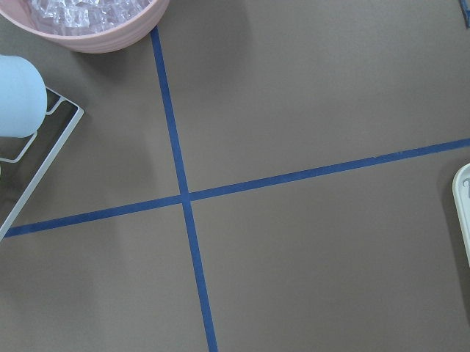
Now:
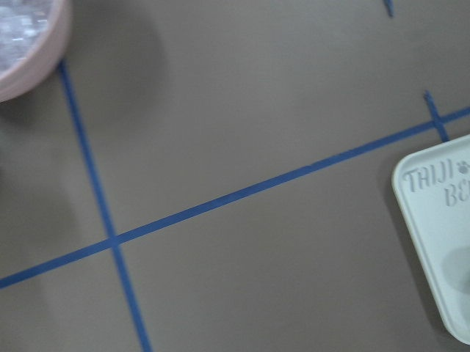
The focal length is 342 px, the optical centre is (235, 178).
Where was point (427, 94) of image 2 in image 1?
out of view
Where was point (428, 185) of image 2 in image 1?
out of view
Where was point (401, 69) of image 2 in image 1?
out of view
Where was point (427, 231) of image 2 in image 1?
out of view
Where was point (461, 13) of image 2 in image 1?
out of view
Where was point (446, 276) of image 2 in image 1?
out of view
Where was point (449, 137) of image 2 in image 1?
out of view
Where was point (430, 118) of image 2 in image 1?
out of view
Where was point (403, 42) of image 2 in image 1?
out of view
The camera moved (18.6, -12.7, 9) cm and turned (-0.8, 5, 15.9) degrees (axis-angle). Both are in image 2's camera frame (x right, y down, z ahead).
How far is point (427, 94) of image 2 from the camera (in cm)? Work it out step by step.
In image 1: out of view, so can't triangulate
Estimated depth ≈ 38.1 cm
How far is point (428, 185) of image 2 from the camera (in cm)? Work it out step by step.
In image 1: out of view, so can't triangulate
Estimated depth ≈ 36.7 cm
